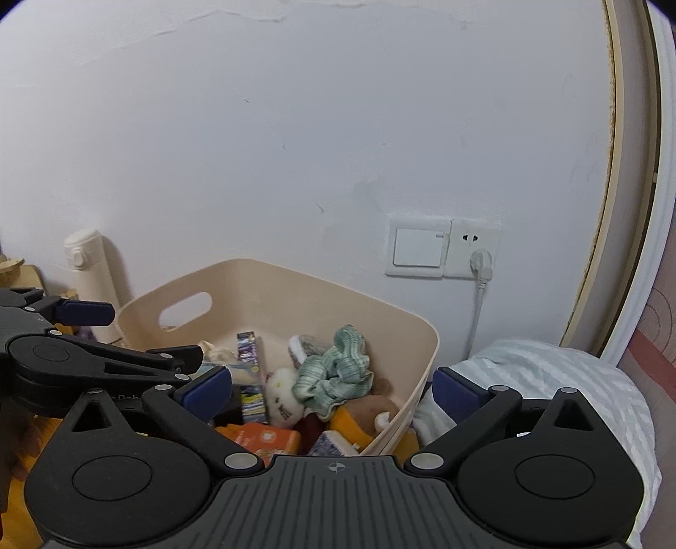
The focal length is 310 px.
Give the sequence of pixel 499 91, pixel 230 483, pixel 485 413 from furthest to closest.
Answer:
1. pixel 499 91
2. pixel 485 413
3. pixel 230 483

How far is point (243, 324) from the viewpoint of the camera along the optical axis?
0.435 meters

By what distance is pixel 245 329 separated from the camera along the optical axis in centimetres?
43.7

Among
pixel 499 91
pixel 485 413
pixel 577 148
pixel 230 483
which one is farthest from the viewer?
pixel 577 148

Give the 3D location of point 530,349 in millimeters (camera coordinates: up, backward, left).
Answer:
(-70, -356, -254)

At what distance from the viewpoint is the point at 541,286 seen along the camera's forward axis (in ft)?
1.527

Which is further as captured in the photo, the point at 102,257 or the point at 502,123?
the point at 102,257

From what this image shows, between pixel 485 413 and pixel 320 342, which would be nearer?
pixel 485 413

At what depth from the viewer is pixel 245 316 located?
0.432 metres

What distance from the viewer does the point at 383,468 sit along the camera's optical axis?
56 millimetres

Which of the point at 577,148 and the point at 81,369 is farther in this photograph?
the point at 577,148

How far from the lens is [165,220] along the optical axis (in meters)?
0.388

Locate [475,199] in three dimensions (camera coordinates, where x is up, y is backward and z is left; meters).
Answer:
(0.134, -0.393, -0.193)

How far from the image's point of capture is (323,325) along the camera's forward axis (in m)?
0.369

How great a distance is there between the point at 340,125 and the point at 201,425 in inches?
14.45

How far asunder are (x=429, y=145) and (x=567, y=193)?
0.825 feet

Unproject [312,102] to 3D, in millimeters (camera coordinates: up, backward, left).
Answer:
(232, -329, 29)

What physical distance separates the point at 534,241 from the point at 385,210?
0.251 metres

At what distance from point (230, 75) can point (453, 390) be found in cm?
40.2

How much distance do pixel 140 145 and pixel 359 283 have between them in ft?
1.212

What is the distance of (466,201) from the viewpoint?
0.395 m

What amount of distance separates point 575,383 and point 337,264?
348 millimetres

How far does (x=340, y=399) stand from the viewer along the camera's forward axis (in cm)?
26.8
